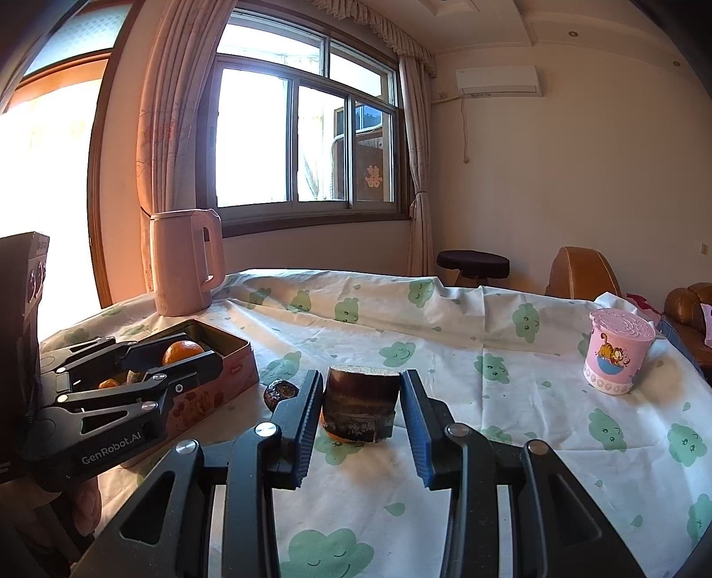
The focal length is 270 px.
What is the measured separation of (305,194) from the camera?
64.46 inches

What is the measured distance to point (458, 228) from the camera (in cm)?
237.8

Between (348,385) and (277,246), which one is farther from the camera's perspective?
(277,246)

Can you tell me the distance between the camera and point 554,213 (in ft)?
5.76

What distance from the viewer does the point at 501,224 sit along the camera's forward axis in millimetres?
2105

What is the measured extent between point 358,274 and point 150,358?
390 mm

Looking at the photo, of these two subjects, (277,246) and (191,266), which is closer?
(191,266)

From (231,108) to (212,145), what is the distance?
0.29 meters

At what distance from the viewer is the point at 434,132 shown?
221.7cm

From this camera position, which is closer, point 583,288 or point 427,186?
point 583,288

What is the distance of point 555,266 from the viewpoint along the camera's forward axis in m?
1.44

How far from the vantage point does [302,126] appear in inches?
57.73

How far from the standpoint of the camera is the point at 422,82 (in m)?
1.87

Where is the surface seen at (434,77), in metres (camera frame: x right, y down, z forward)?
(0.762, -2.317, 1.960)

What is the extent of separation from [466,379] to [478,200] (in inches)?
93.25

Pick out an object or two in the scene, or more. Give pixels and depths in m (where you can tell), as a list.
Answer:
- dark wrinkled fruit (280, 393)
- pink cartoon cup (618, 351)
- dark cut chunk (360, 409): 0.104 m

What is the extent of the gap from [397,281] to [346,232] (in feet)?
4.80

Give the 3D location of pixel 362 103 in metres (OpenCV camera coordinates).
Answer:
(0.022, -1.614, 1.740)
